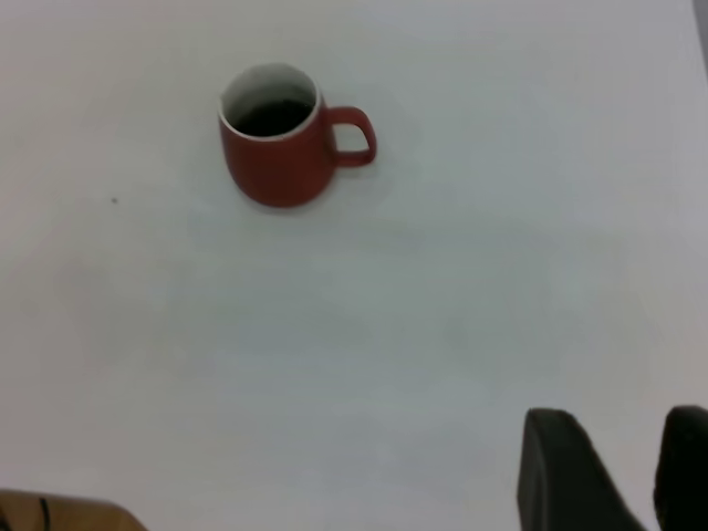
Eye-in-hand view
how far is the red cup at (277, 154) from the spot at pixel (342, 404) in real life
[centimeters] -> Around 19.2 centimeters
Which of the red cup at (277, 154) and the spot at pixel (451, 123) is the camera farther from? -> The spot at pixel (451, 123)
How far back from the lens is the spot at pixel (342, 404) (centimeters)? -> Around 48.6 centimeters
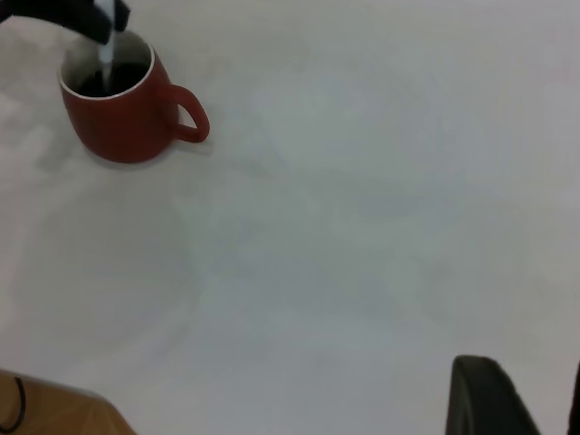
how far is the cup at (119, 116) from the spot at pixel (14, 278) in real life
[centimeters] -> Around 15.9 centimeters
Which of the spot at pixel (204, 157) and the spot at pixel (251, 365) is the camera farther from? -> The spot at pixel (204, 157)
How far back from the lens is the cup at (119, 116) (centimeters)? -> Around 51.3 centimeters
